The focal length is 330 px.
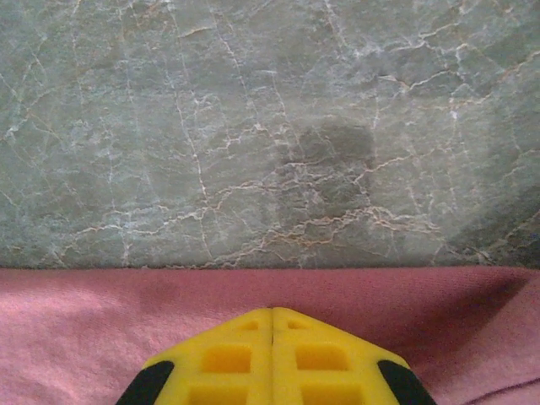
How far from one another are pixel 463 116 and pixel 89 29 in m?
0.119

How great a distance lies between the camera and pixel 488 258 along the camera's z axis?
9.6cm

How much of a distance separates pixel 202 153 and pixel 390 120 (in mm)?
58

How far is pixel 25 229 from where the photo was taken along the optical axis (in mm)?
118

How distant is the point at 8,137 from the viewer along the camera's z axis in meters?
0.114

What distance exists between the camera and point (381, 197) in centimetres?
9.9

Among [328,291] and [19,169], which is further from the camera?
[19,169]

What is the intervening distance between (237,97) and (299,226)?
0.146ft

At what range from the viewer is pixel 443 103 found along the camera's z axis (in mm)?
93

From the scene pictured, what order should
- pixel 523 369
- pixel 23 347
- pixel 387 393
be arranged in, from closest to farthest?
pixel 387 393, pixel 523 369, pixel 23 347

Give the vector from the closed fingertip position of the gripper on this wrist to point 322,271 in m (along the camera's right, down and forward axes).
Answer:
(0.014, -0.015, 0.001)

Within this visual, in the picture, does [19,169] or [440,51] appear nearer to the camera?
[440,51]

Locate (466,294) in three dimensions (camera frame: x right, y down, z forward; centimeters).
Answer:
(5.1, 2.5, 8.6)

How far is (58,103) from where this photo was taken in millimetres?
110

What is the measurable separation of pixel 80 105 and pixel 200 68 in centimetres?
4.3

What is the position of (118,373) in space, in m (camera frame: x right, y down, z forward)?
(-0.047, 0.053, 0.099)

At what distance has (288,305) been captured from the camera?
92 millimetres

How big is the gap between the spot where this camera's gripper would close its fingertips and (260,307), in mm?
6

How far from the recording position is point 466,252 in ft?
0.318

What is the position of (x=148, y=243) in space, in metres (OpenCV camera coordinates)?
(-0.042, 0.015, 0.111)

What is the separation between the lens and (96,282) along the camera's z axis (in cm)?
10.2

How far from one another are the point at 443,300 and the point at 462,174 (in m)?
0.036

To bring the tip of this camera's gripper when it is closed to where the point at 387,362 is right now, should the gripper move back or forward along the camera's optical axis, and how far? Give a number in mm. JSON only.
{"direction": "back", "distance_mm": 31}

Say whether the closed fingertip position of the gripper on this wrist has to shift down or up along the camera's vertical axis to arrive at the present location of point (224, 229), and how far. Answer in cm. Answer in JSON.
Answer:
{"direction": "up", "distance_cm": 2.6}

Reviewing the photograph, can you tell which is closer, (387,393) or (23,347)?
(387,393)

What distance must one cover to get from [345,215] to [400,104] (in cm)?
3.6

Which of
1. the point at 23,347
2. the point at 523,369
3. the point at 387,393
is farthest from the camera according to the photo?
the point at 23,347
